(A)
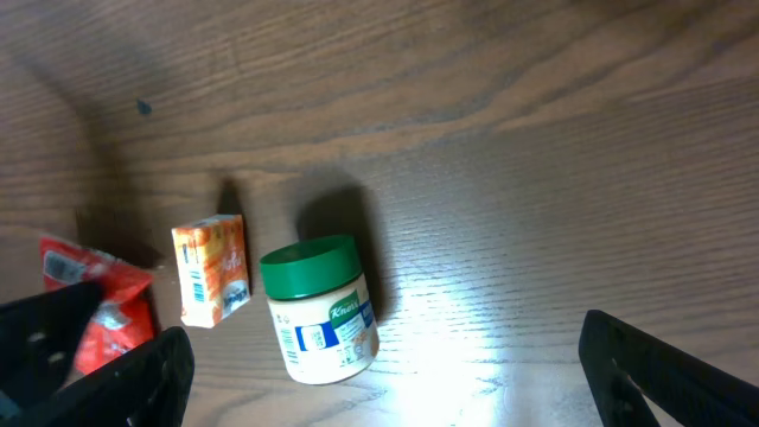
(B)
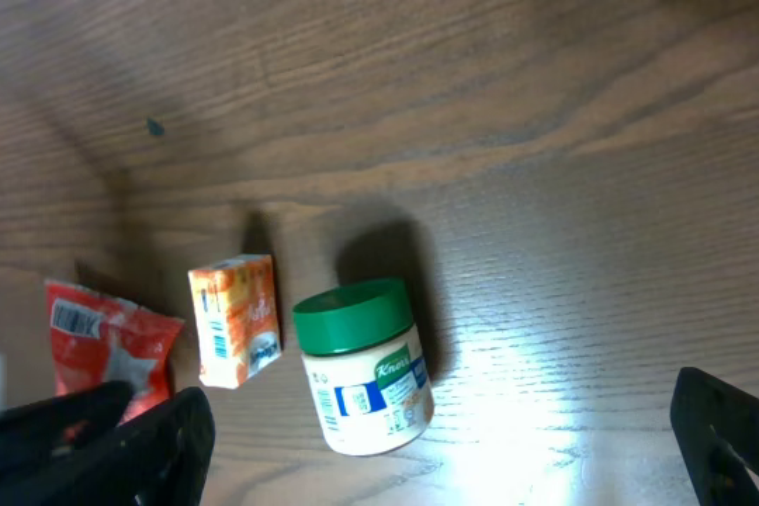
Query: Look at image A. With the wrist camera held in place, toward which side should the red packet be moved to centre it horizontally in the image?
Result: right
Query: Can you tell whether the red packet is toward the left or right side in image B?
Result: left
